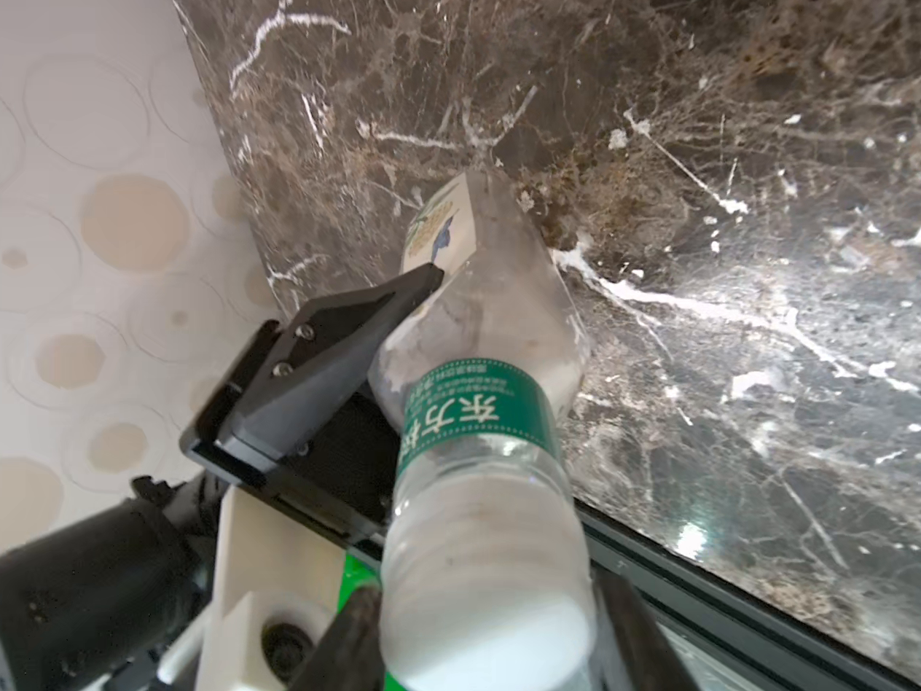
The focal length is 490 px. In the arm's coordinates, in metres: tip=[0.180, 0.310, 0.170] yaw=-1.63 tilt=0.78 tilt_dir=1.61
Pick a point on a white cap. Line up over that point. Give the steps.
White cap: at (492, 649)
Going straight down, the gripper lands at: (493, 605)
Offset right in the image: about 0.007 m
Offset up in the image: about 0.004 m
Image right, in the arm's axes = (cos(yaw), sin(yaw)) = (cos(-1.63), sin(-1.63)) = (-0.059, -0.998)
Image up, in the arm's axes = (-sin(yaw), cos(yaw)) = (0.998, -0.059)
Move = offset right * image right + offset up * image up = 0.007 * (-0.059, -0.998) + 0.004 * (0.998, -0.059) = (0.004, -0.007) m
Goal = tip + move = (0.180, 0.310) + (0.004, -0.007) = (0.184, 0.303) m
Length of the move = sqrt(0.004^2 + (-0.007)^2) = 0.008 m
Lined up to begin with (within 0.02 m)? 0.008 < 0.02, so yes
